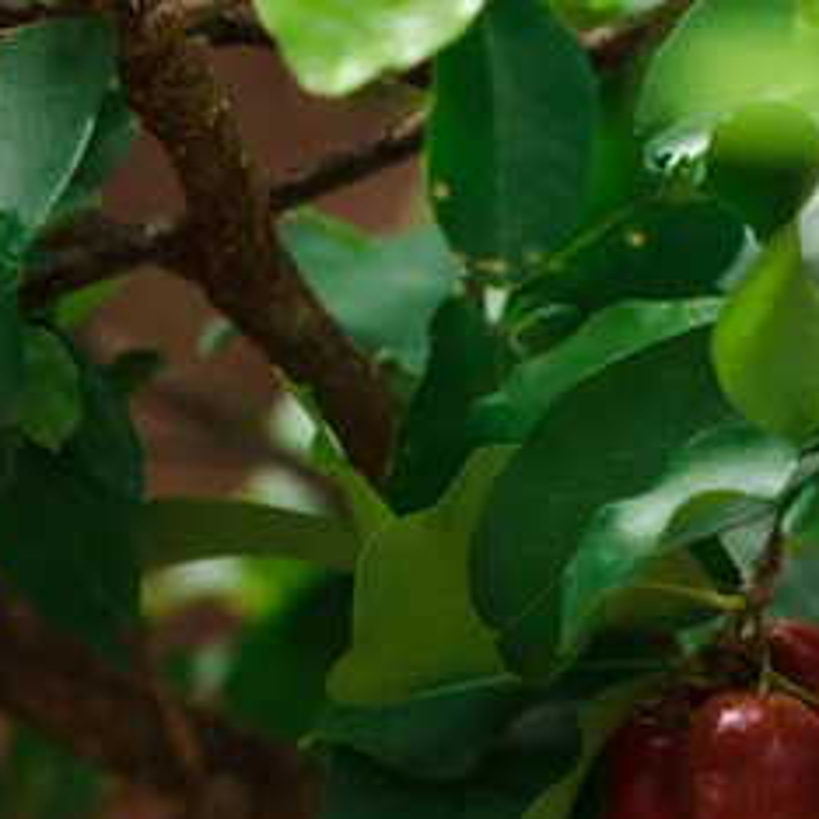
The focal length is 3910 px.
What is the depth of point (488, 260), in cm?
37.7
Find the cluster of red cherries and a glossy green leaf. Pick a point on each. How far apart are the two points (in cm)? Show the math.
Cluster of red cherries: at (775, 771), depth ≈ 33.1 cm
Glossy green leaf: at (579, 488), depth ≈ 32.5 cm
Gap in the image plane ≈ 2.9 cm
Depth gap = 33.1 − 32.5 = 0.6 cm
Total distance = √(gap in the image plane² + depth gap²) = √(2.9² + 0.6²) = 3.0 cm
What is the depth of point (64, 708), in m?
0.447
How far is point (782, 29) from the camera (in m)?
0.329
